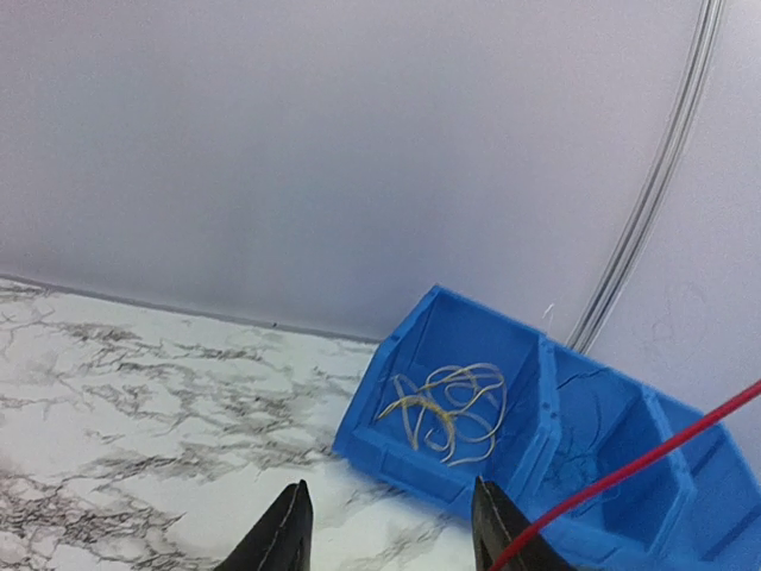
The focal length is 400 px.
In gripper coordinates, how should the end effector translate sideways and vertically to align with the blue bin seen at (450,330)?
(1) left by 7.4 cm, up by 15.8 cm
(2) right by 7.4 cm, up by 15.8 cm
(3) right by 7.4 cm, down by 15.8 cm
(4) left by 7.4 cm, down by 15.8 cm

3

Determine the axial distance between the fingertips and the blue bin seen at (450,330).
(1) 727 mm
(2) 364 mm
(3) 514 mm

2

